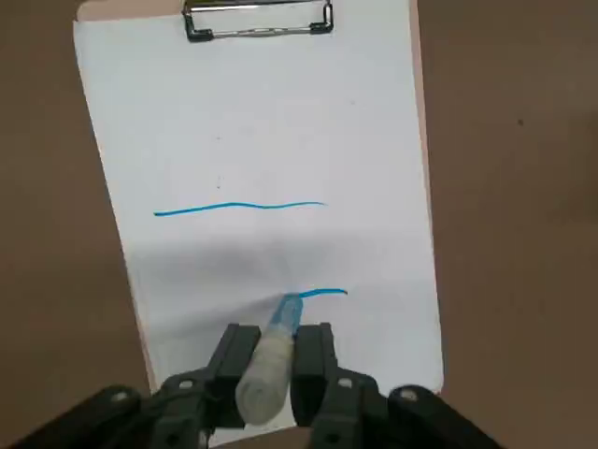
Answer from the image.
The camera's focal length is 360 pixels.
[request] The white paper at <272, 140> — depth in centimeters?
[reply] Approximately 24.4 centimeters
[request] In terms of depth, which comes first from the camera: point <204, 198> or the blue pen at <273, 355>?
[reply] The blue pen at <273, 355>
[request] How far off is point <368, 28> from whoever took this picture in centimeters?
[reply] Approximately 24.7 centimeters
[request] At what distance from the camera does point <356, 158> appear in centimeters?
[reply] Approximately 25.7 centimeters
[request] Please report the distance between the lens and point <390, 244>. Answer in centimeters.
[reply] Approximately 27.0 centimeters
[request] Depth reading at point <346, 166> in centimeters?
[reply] Approximately 25.6 centimeters
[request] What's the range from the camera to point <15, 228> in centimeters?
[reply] Approximately 22.4 centimeters
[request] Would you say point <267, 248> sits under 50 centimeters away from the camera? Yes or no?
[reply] Yes
